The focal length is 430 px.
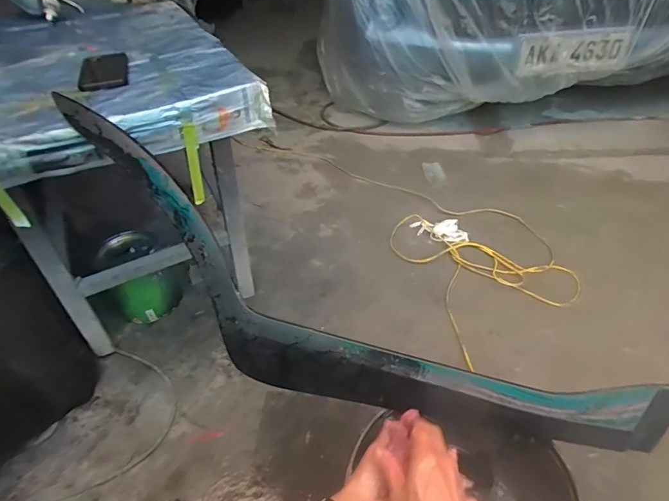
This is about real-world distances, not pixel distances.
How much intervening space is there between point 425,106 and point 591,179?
31.37 inches

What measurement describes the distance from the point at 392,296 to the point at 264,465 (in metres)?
0.566

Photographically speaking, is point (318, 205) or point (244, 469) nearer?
point (244, 469)

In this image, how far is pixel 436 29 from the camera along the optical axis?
170.0 cm

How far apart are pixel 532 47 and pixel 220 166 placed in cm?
130.9

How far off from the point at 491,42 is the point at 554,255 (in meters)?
0.851

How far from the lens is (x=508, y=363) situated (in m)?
1.071

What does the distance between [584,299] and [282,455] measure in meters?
0.922

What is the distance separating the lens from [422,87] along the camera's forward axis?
6.357ft

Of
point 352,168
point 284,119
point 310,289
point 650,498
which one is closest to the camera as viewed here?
point 650,498

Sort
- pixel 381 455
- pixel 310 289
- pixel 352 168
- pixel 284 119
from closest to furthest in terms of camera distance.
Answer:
pixel 381 455 → pixel 310 289 → pixel 352 168 → pixel 284 119

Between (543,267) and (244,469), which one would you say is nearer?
(244,469)

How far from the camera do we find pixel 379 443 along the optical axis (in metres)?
0.544

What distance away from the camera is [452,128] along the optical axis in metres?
2.187

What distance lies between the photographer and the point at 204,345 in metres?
1.140

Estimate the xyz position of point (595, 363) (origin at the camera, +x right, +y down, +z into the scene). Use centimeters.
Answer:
(65.1, 28.2, 104.9)

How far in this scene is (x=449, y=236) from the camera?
1.460m

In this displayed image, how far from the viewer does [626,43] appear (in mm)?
1597

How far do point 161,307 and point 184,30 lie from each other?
725 mm

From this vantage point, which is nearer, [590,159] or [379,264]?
[379,264]

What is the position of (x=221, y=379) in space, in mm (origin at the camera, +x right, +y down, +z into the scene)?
(-274, 316, 1072)

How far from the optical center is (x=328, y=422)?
3.126 feet

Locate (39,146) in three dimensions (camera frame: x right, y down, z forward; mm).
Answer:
(-452, -160, 694)
